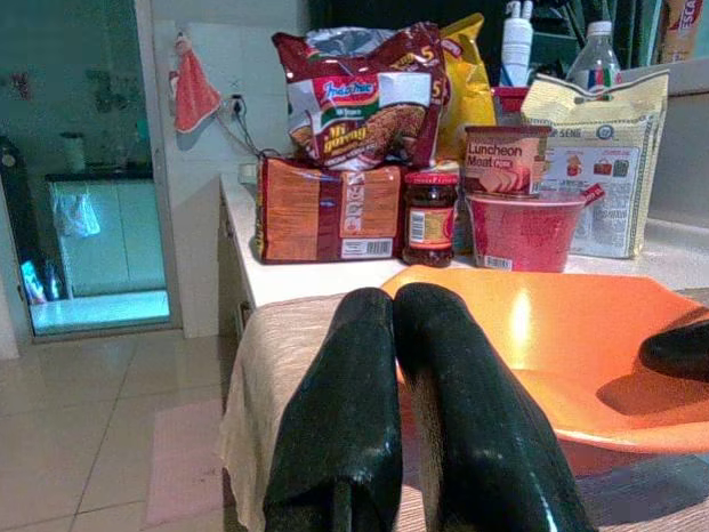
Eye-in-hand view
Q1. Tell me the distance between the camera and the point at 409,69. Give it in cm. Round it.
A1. 48

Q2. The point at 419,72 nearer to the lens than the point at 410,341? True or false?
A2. False

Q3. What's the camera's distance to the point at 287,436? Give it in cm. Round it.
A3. 6

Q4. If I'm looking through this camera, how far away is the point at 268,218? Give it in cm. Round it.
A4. 50

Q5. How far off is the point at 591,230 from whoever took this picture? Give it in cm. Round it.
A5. 53

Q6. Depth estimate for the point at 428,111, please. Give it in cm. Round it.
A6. 49

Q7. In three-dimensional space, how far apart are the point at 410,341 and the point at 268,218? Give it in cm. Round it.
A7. 43

